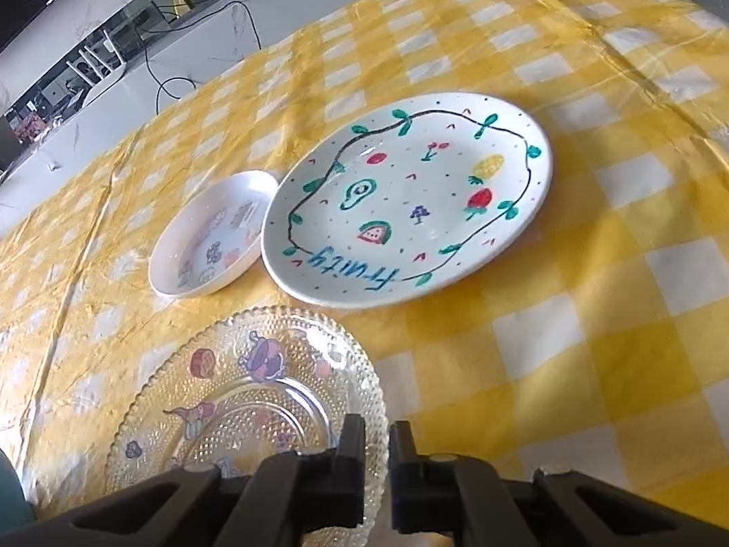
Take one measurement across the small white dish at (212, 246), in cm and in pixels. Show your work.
Real size ≈ 9.8 cm
Edge pixels: (156, 293), (277, 180)
Apparent size = sqrt((277 - 156)^2 + (293 - 180)^2) = 166 px
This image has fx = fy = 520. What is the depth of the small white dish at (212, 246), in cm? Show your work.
Depth = focal length * real size / apparent size = 520 * 9.8 / 166 = 30.7 cm
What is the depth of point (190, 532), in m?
0.071
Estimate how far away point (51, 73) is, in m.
1.524
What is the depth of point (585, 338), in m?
0.168
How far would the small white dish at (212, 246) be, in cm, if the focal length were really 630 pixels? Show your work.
Depth = focal length * real size / apparent size = 630 * 9.8 / 166 = 37.2 cm
